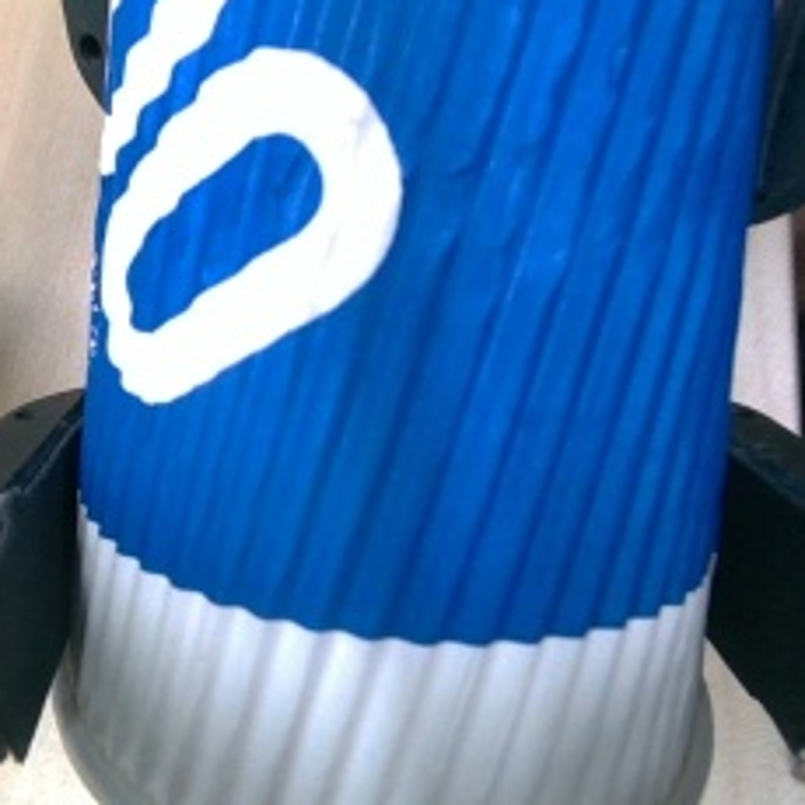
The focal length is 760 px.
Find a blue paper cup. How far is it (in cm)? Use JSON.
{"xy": [428, 155], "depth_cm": 5.0}
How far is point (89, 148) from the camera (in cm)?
19.2
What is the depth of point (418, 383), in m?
0.05
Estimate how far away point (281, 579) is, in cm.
5.4
